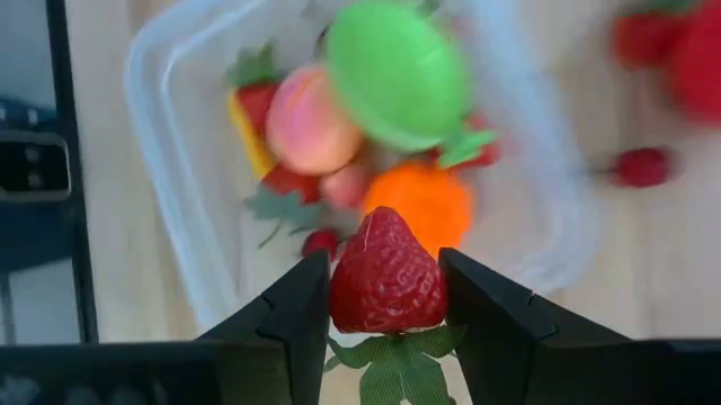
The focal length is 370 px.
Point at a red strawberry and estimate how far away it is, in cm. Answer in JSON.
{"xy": [389, 288], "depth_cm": 8.9}
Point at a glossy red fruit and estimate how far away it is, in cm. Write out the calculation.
Pixel: (642, 163)
Edges: (643, 149), (643, 187)
Size in pixels = 187 - 149 = 38 px
Physical size: about 1.7 cm
Distance = focal length * physical size / size in pixels = 370 * 1.7 / 38 = 16.6 cm
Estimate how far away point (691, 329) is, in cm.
16.9
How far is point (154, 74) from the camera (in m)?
0.188
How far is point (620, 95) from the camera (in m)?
0.175
